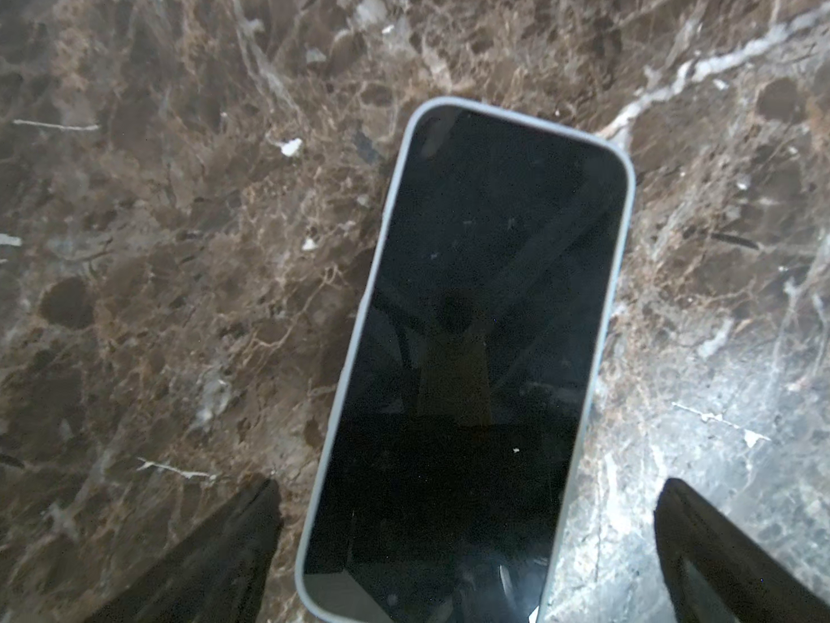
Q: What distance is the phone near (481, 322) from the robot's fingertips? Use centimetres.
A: Roughly 4.7 centimetres.
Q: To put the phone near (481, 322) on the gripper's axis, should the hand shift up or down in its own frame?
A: Up.
